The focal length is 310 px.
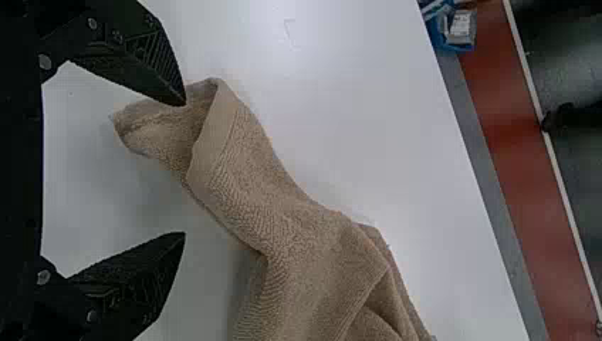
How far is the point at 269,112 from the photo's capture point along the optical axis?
253 millimetres

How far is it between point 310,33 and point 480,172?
6.345 ft

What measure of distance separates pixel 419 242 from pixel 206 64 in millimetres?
272

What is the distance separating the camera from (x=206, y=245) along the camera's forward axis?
21.5cm

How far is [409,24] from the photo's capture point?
1.188ft

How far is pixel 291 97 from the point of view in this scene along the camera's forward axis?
0.874 ft

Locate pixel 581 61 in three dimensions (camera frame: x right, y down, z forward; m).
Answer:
(2.857, -1.096, 3.108)

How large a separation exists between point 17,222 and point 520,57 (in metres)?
3.04

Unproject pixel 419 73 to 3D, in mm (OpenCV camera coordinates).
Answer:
(140, -113, 361)

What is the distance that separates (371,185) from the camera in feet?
0.99

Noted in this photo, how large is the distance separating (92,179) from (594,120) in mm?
4281

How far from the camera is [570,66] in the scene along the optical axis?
9.585 feet

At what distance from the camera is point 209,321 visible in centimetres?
21.1

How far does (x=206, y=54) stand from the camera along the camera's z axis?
231 mm

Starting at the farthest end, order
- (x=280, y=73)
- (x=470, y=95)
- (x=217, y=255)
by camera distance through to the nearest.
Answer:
(x=470, y=95), (x=280, y=73), (x=217, y=255)

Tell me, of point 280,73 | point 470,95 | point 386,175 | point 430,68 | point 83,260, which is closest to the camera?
point 83,260

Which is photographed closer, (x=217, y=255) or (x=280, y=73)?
(x=217, y=255)

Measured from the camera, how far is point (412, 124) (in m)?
0.34

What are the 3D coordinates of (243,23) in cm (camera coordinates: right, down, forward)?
(-4.7, -11.9, 25.0)

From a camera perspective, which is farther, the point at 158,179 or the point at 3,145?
the point at 158,179

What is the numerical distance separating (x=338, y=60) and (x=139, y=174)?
20.4cm

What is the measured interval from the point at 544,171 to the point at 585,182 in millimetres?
818
